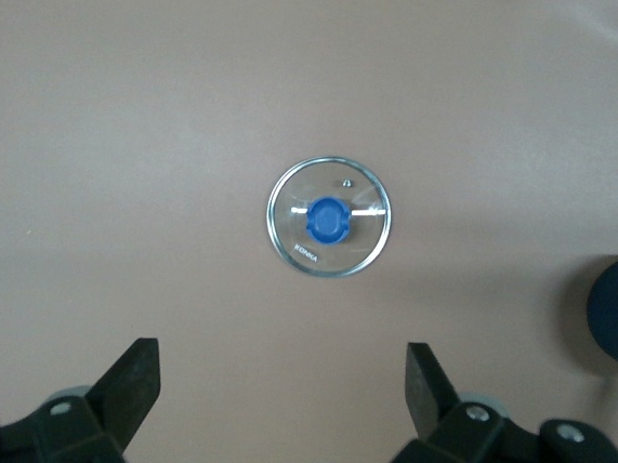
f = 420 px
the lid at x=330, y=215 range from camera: 53.8 cm.
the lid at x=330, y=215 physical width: 17.3 cm.
